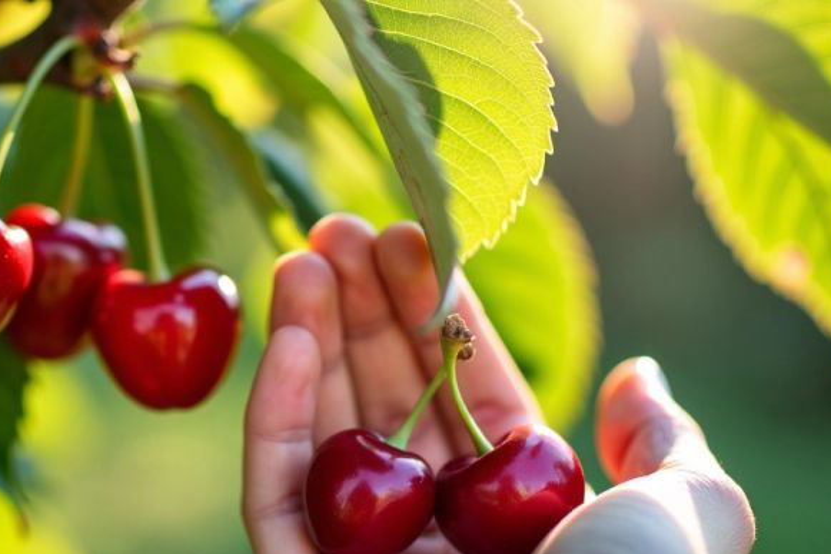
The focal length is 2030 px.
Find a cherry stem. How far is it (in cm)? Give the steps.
Location: (142, 178)
Opposite edges: (120, 72), (162, 281)
Span in pixels = √((162 - 120)² + (281 - 72)²) = 213 px
Real span ≈ 3.6 cm
Depth = focal length · real span / span in pixels = 2030 · 3.6 / 213 = 34.3 cm
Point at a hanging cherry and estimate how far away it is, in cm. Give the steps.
Location: (165, 309)
Opposite edges: (120, 72), (179, 407)
Span in pixels = √((179 - 120)² + (407 - 72)²) = 340 px
Real span ≈ 5.6 cm
Depth = focal length · real span / span in pixels = 2030 · 5.6 / 340 = 33.4 cm
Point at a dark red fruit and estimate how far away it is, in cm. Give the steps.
Location: (62, 281)
Opposite edges: (45, 358), (75, 219)
Span in pixels = √((75 - 45)² + (358 - 219)²) = 142 px
Real span ≈ 2.4 cm
Depth = focal length · real span / span in pixels = 2030 · 2.4 / 142 = 34.3 cm
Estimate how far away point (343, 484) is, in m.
0.325
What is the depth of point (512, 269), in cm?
39.8
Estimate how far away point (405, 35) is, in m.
0.285
